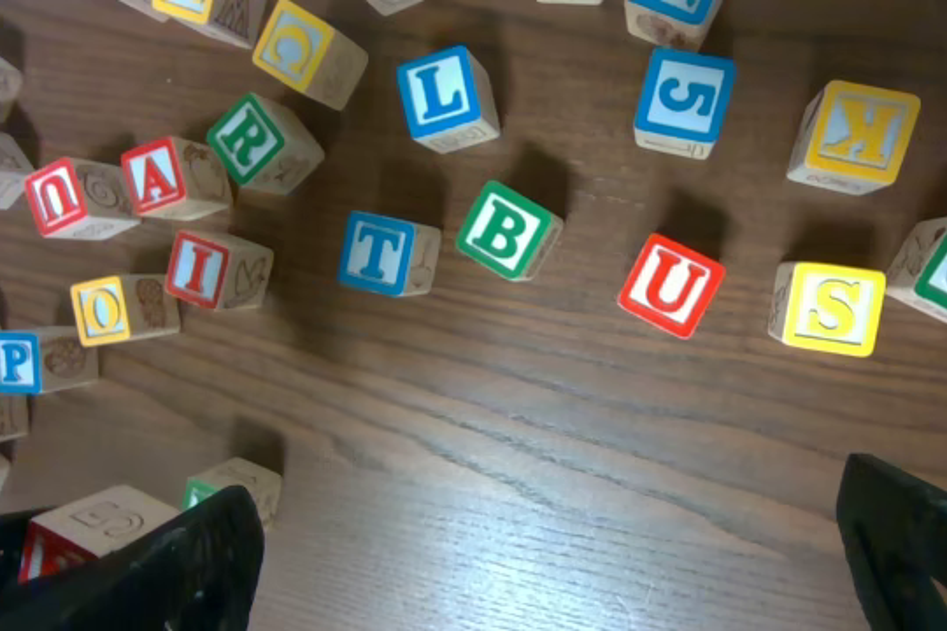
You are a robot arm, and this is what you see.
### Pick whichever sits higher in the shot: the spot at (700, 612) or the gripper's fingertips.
The gripper's fingertips.

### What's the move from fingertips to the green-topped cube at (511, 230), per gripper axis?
0.8 cm to the left, then 0.9 cm up, then 14.1 cm forward.

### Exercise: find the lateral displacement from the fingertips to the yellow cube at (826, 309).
10.2 cm to the right.

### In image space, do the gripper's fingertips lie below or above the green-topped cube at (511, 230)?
Below.

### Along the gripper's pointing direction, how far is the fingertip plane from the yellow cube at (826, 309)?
About 10.9 cm.

